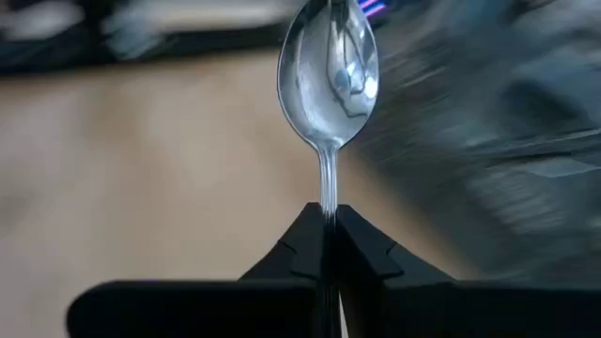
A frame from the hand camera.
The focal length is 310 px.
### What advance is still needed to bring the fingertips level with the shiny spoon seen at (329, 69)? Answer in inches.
0.6 inches

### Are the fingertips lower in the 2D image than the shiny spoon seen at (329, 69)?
Yep

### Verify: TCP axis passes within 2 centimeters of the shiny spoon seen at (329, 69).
Nope

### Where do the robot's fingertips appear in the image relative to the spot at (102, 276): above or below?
Above

